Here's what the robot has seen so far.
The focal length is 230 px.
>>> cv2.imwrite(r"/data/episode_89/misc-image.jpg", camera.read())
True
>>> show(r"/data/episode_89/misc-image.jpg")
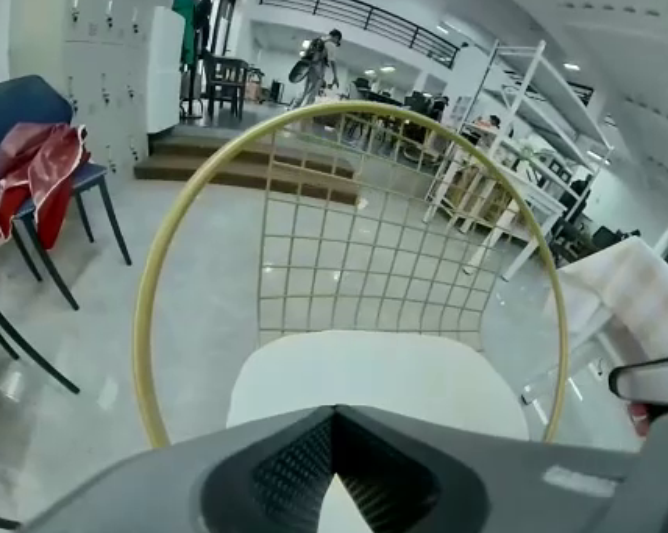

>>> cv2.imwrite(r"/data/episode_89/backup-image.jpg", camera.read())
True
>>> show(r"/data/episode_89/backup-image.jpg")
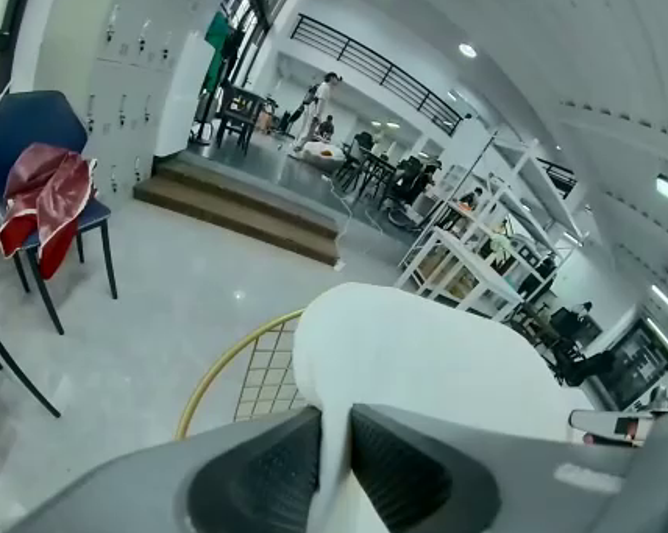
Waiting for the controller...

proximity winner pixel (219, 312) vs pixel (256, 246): pixel (219, 312)
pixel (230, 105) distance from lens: 250.9 cm
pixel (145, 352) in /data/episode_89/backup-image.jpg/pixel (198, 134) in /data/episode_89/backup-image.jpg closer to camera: pixel (145, 352) in /data/episode_89/backup-image.jpg
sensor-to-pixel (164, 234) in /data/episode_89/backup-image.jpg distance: 136.1 cm
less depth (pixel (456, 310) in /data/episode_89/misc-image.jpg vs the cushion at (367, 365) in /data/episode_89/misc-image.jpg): the cushion at (367, 365) in /data/episode_89/misc-image.jpg
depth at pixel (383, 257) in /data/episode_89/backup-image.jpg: 283.2 cm
